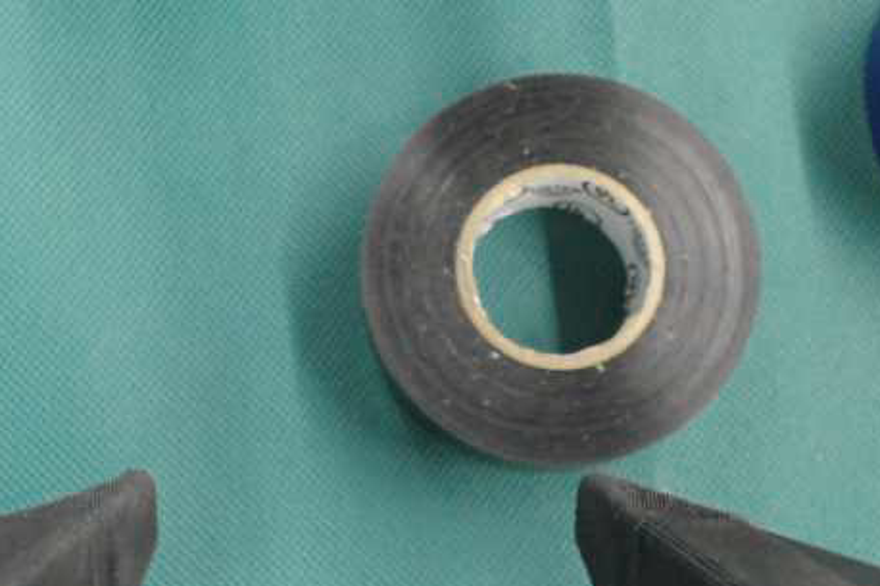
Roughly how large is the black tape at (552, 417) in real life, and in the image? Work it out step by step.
Real span ~ 6.8 cm
Edges: (364, 270), (757, 270)
Apparent span = 757 - 364 = 393 px
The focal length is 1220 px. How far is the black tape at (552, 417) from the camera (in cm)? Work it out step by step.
Distance from the camera = focal length * real span / apparent span = 1220 * 6.8 / 393 = 21.1 cm
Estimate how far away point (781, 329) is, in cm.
22.9
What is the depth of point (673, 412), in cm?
21.1
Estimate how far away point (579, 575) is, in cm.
22.5
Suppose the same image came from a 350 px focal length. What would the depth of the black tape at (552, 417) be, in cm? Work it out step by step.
Distance from the camera = focal length * real span / apparent span = 350 * 6.8 / 393 = 6.1 cm
